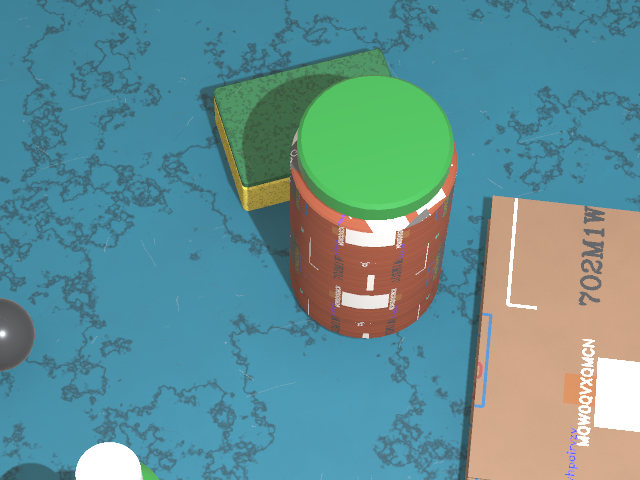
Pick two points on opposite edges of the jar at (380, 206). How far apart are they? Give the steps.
Actual size ~ 8.2 cm
Opposite edges: (290, 206), (450, 206)
Size in the image = 450 - 290 = 160 px
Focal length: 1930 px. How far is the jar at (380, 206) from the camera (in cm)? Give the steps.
Distance = focal length * actual size / size in the image = 1930 * 8.2 / 160 = 98.9 cm
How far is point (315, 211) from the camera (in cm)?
95.6
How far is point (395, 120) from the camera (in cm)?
95.7
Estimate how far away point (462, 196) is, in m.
1.110
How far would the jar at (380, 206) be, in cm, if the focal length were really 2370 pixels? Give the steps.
Distance = focal length * actual size / size in the image = 2370 * 8.2 / 160 = 121.5 cm
